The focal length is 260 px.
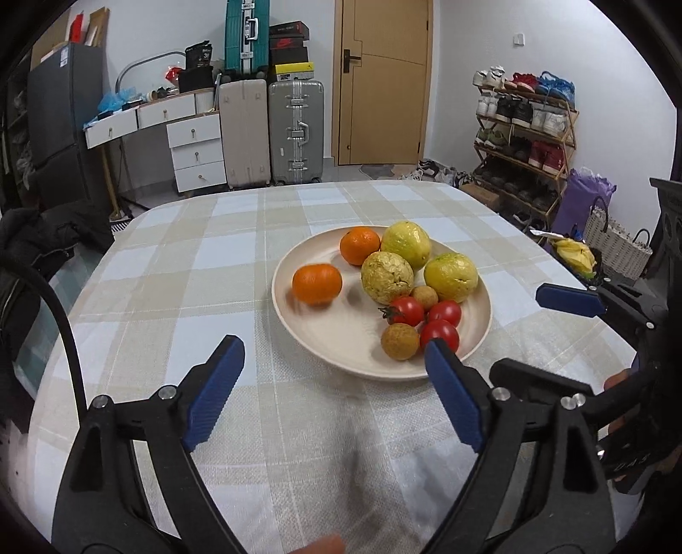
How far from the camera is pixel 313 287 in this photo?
20.9 cm

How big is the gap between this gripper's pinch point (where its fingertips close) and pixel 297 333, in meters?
0.067

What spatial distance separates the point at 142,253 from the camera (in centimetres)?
29.6

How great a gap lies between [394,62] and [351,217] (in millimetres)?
2366

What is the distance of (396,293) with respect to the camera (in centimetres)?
20.7

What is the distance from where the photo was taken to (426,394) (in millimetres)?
162

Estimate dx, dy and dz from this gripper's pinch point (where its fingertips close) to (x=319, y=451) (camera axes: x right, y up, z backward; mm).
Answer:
(-9, -79, 0)

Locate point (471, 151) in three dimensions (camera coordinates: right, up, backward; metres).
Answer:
(1.172, 0.979, -1.874)

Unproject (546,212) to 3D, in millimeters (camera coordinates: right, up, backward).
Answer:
(1205, 305, -1106)

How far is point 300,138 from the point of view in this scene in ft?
5.079

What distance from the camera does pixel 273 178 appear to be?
5.641 feet

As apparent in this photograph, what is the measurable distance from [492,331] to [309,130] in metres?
1.657

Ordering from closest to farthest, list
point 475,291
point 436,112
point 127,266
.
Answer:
point 475,291, point 127,266, point 436,112

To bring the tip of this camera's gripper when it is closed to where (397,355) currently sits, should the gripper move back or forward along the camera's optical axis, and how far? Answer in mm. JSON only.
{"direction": "forward", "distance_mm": 43}

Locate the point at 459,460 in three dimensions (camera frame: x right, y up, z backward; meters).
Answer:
(0.080, -0.125, -0.119)

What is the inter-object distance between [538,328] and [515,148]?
1561mm

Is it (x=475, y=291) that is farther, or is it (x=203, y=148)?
(x=203, y=148)

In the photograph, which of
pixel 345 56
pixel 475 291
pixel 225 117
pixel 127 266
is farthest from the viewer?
pixel 345 56

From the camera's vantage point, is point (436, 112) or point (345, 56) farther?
point (436, 112)

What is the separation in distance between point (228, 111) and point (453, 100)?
1934 millimetres

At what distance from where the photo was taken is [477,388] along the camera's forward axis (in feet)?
0.224

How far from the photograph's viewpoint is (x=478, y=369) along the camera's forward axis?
176mm

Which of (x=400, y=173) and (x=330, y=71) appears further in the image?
(x=400, y=173)

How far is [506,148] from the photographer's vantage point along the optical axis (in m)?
1.257

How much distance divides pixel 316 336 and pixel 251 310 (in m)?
0.067

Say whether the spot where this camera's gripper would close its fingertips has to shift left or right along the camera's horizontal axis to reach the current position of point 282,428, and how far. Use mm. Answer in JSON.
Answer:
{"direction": "left", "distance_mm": 33}

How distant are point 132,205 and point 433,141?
292.1cm
